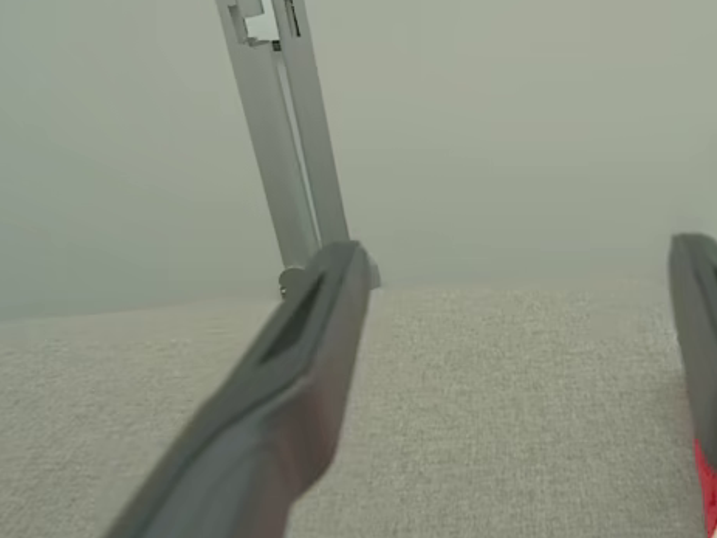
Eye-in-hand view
Of pixel (375, 513) and pixel (62, 189), the camera is closer to pixel (375, 513).
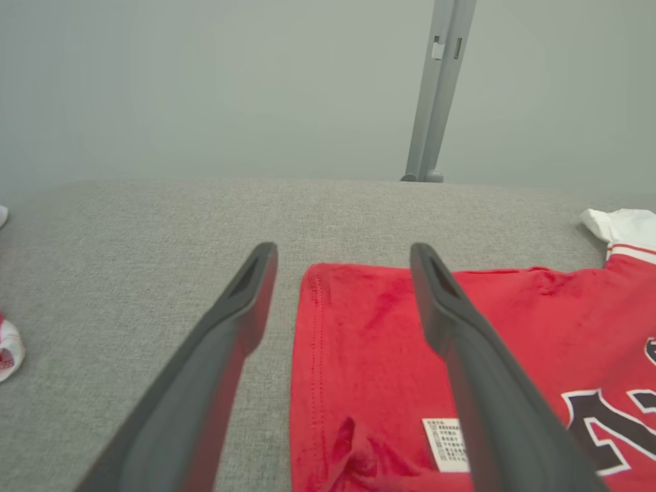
Of pixel (104, 164) and pixel (288, 50), the camera is closer to pixel (288, 50).
